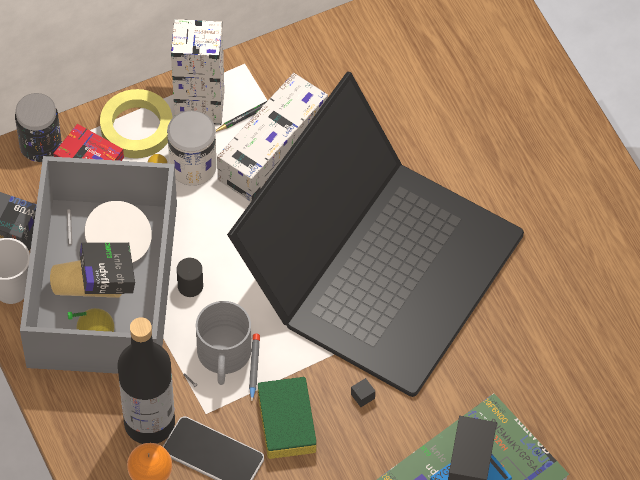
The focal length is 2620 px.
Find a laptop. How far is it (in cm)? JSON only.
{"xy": [369, 247], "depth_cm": 402.9}
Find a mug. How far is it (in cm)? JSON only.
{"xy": [223, 338], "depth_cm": 395.5}
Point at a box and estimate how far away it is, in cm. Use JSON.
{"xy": [268, 136], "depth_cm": 405.4}
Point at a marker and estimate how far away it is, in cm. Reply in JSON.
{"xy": [254, 364], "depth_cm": 392.6}
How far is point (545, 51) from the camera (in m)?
4.229
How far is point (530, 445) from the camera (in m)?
3.849
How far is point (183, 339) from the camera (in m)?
3.958
